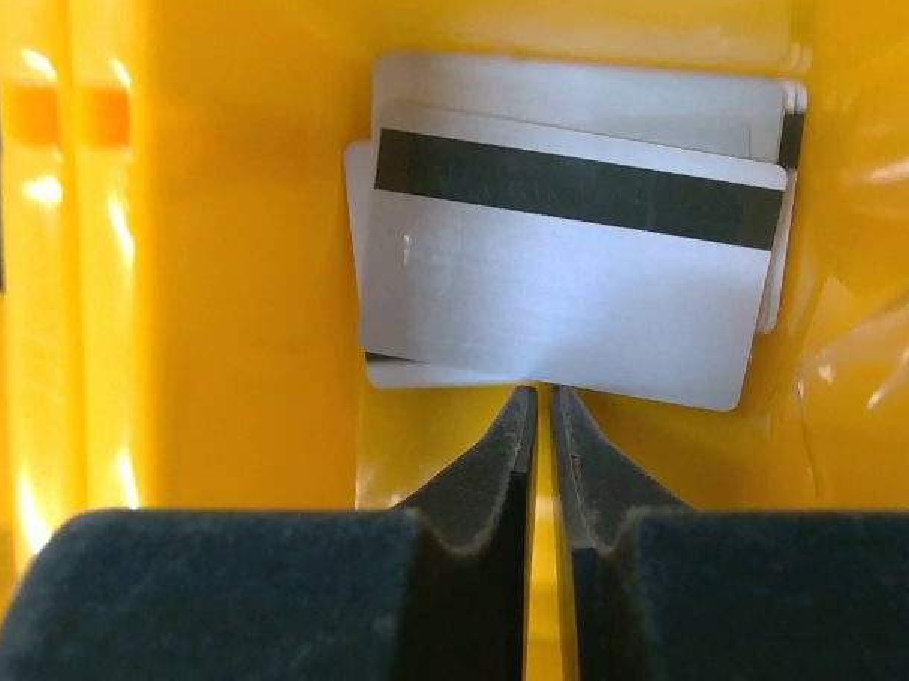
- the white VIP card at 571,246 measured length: 3.4 in
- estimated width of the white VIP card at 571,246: 2.1 in
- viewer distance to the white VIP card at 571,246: 5.5 in
